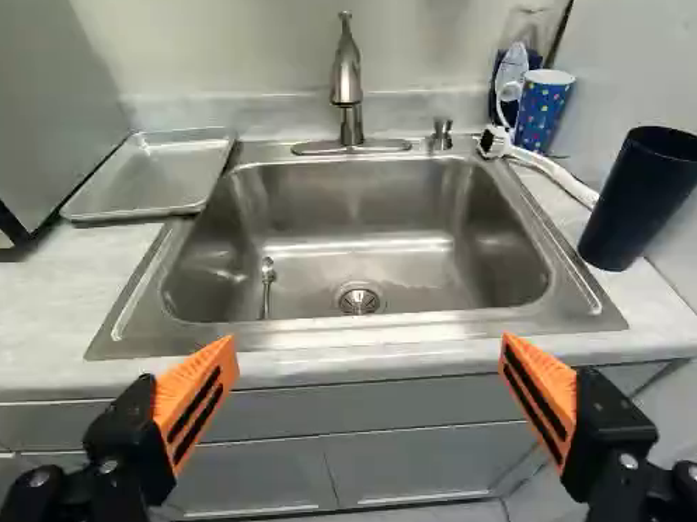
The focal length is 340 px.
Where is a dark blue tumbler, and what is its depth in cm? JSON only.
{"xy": [647, 198], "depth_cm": 37.2}
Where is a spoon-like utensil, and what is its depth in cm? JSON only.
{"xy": [267, 281], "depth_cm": 72.6}
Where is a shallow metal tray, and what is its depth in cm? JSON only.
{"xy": [164, 174], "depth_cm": 64.8}
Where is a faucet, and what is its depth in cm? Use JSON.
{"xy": [348, 79], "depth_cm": 45.6}
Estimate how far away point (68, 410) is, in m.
0.386
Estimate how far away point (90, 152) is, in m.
0.606
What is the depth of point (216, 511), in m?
0.824
